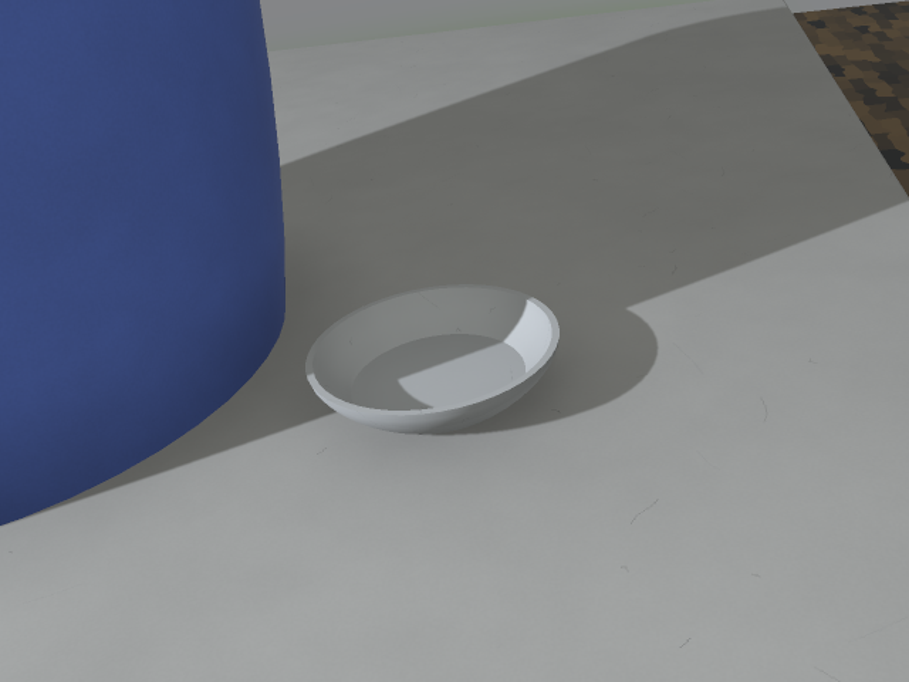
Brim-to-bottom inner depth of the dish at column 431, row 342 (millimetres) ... 12
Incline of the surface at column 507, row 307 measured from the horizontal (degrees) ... 60
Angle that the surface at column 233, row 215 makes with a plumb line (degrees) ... 8
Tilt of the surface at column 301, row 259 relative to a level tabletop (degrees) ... 0
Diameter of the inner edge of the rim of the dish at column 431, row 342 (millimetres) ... 69
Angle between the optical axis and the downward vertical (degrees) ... 61
